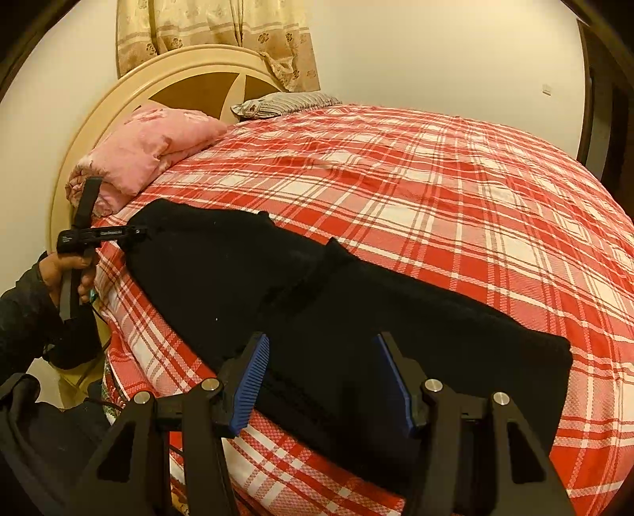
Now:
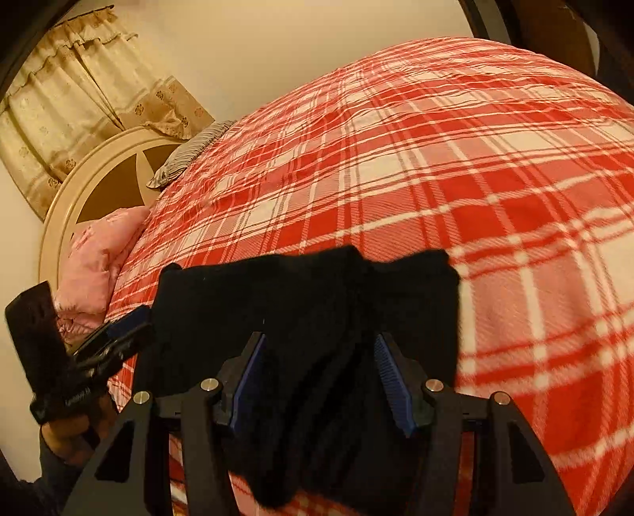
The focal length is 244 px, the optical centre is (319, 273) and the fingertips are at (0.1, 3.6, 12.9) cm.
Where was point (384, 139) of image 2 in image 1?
[521, 226]
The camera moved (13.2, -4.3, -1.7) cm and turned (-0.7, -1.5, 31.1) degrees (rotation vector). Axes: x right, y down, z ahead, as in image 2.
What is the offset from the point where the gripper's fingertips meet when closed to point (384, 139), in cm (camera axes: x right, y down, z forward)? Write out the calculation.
In image 1: (521, 226)
Lens distortion: too large to triangulate
Depth ≈ 26.0 cm
Right of the camera ≈ 8.0 cm
Down from the camera ≈ -16.4 cm
Offset = (right, down, depth) − fingertips = (8.0, -16.4, 26.0) − (0.1, 3.6, 12.9) = (7.9, -20.0, 13.1) cm
Would closing now pinch that exact spot? no
